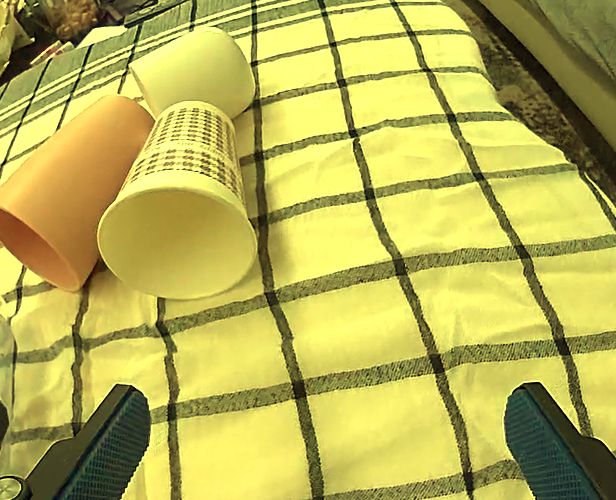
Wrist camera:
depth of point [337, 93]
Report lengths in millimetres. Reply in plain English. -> Seen from the camera, point [337, 93] lies at a depth of 307 mm.
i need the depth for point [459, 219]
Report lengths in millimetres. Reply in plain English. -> Point [459, 219] is at a depth of 230 mm.
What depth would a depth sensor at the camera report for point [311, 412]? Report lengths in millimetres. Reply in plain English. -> The camera is separated from point [311, 412] by 191 mm.
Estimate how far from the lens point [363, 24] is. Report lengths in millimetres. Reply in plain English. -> The range from the camera to point [363, 24] is 354 mm.
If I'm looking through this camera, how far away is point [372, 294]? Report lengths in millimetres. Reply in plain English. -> In camera coordinates, point [372, 294] has a depth of 217 mm.
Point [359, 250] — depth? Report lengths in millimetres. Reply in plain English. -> Point [359, 250] sits 231 mm from the camera.
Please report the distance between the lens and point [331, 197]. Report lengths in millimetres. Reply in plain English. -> In this image, the depth of point [331, 197] is roughly 255 mm.
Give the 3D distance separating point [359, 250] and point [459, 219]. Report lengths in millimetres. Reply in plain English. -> The real-world distance between point [359, 250] and point [459, 219] is approximately 52 mm.
